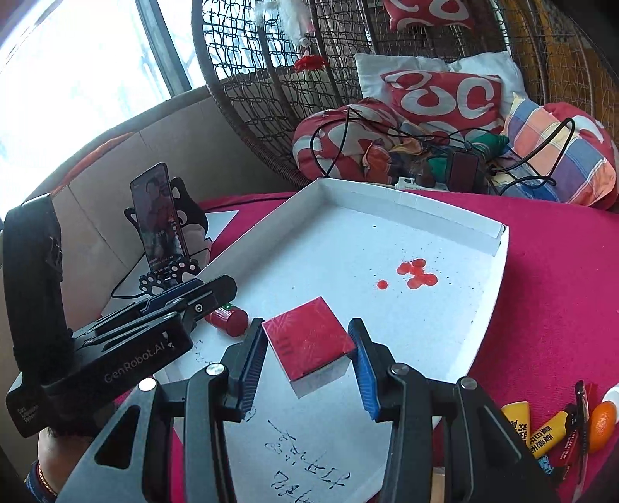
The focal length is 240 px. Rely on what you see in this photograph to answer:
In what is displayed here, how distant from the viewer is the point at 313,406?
154 millimetres

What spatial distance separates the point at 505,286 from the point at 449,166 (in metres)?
0.20

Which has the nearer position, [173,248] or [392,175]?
[173,248]

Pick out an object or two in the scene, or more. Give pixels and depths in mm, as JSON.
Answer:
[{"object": "tin", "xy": [228, 321], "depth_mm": 212}, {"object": "paw-shaped stand", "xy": [191, 210], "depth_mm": 318}, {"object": "red-topped box", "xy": [310, 341], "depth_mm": 96}, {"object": "white shallow tray", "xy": [406, 201], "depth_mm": 242}]

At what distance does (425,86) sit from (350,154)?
43.0 cm

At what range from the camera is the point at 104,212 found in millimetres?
333

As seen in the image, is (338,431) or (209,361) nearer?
(338,431)

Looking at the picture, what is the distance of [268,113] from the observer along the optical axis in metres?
0.46

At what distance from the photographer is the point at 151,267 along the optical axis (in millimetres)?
289

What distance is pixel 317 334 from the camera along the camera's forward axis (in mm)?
99

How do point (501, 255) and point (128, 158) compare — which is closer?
point (501, 255)

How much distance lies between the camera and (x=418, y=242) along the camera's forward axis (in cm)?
23.5

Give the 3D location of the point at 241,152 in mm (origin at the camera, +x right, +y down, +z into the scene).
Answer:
(-193, -321, 635)

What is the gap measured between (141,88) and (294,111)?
51.1 cm

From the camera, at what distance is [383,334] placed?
7.08 inches

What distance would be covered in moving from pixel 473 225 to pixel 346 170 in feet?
0.73

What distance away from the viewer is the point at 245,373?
7.6 centimetres

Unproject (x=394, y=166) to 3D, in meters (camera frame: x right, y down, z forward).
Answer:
(0.149, -0.161, 0.363)
